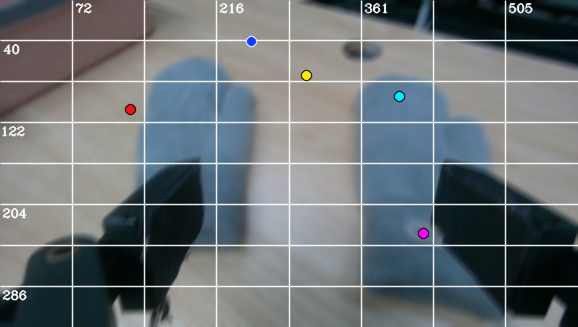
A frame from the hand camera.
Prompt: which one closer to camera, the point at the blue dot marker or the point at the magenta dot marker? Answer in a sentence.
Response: The nearer one is the point at the magenta dot marker.

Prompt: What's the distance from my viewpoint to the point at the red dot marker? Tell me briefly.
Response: Approximately 31.2cm.

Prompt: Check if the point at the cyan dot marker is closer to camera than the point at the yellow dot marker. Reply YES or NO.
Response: YES

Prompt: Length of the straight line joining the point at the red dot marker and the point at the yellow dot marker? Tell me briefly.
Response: Best guess: 19.5cm.

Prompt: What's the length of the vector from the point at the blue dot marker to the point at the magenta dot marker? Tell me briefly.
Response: Straight line: 32.5cm.

